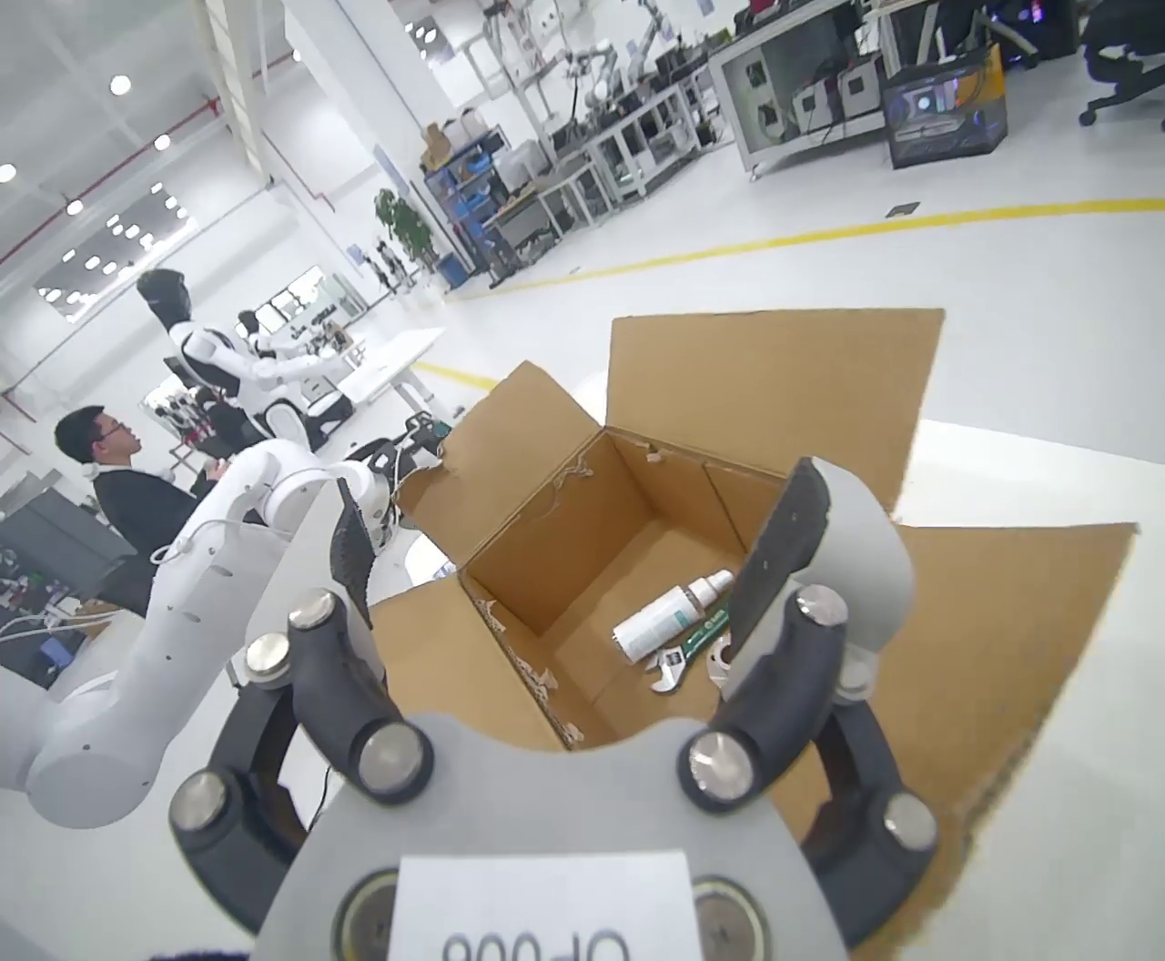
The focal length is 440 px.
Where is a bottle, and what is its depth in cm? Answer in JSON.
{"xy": [668, 612], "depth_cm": 43.8}
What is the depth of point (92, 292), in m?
6.265
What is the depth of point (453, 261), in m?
7.105
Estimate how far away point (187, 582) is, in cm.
38.1
